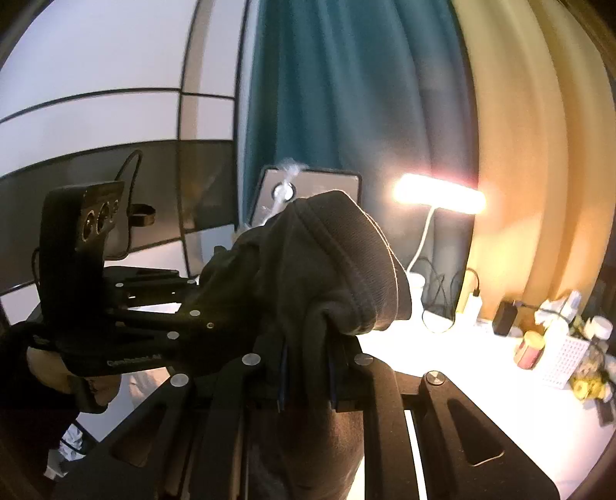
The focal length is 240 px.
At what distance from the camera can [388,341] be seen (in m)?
0.41

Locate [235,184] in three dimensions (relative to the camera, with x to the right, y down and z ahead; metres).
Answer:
(-0.195, -0.186, 0.630)

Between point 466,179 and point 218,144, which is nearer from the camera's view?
point 466,179

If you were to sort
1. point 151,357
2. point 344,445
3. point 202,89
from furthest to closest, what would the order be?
point 202,89, point 151,357, point 344,445

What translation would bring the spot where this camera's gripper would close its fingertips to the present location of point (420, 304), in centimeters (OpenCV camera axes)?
(27.2, 9.1, 37.5)

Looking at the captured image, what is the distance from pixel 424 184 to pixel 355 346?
30.4cm

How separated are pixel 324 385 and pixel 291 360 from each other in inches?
0.67

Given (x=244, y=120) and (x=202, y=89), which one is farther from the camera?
(x=244, y=120)

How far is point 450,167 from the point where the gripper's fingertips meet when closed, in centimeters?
41.6

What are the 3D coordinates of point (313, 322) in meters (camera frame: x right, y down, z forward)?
(0.003, 0.028, 0.091)

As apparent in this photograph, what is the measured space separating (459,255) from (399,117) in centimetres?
31.2

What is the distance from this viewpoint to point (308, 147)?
600 mm

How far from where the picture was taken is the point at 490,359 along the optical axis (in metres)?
0.32

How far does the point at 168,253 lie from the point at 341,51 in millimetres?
642

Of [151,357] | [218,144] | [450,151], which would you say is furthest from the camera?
[218,144]

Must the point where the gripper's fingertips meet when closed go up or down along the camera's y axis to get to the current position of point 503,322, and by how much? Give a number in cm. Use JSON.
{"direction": "down", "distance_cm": 11.0}

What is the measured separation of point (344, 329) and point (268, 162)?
1.993 feet

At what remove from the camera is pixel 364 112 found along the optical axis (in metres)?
0.45

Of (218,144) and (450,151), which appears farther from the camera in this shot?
(218,144)

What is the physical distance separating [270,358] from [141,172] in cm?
51.3

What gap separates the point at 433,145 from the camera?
0.37 meters

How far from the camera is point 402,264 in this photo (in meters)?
0.52

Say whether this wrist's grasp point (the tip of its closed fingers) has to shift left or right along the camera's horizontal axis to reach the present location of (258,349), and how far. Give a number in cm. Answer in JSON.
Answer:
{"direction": "left", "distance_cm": 1.9}

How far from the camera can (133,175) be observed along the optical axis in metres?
0.39

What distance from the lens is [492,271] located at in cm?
37.2

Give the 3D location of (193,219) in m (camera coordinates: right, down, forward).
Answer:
(-0.284, -0.080, 0.553)

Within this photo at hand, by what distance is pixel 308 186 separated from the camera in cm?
52.6
